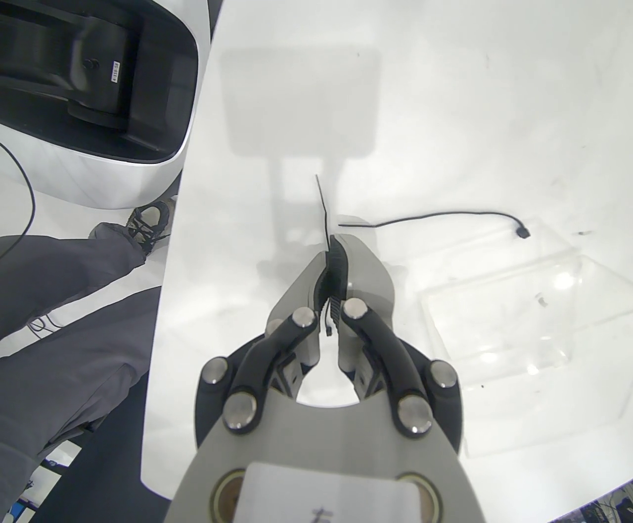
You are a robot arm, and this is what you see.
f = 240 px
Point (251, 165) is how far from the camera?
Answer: about 0.10 m
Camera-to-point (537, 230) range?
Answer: about 0.11 m
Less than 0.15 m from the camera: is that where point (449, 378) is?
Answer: yes
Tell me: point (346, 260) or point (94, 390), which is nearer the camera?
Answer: point (346, 260)
